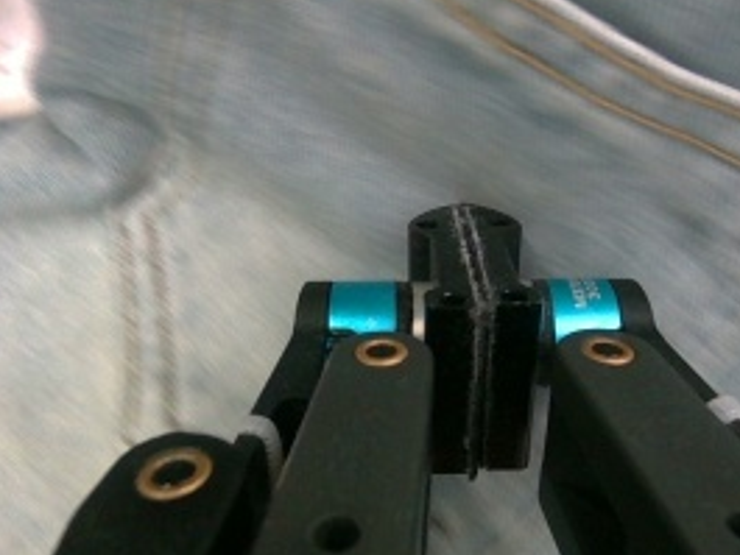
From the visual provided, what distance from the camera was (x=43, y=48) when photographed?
16.9 cm

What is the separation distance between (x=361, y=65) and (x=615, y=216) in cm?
7.4

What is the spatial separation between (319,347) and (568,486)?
0.126ft

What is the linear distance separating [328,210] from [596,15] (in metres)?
0.09

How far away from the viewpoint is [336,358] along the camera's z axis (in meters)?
0.07

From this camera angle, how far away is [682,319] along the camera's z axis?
0.390 ft

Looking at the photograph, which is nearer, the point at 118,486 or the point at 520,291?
the point at 118,486

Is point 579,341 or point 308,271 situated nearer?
point 579,341

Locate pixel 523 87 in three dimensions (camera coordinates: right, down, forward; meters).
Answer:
(0.038, -0.047, 0.148)

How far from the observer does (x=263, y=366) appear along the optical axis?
124 millimetres

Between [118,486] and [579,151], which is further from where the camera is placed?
[579,151]

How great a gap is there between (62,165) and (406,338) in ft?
0.37

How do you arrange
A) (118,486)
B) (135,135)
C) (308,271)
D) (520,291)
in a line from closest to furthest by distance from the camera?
1. (118,486)
2. (520,291)
3. (308,271)
4. (135,135)

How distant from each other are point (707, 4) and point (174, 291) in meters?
0.15

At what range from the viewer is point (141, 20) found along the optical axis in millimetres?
170

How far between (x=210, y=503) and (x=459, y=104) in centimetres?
11.7

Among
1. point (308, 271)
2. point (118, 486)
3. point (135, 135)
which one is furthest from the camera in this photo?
point (135, 135)

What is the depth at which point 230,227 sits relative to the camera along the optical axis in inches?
5.47

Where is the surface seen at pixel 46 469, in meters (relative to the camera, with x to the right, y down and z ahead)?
(-0.062, 0.037, 0.120)

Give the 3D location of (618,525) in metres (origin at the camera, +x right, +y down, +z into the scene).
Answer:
(0.029, 0.029, 0.068)

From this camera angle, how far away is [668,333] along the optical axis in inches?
4.64

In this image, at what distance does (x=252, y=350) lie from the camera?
12.6cm

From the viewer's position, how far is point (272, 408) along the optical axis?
76 millimetres
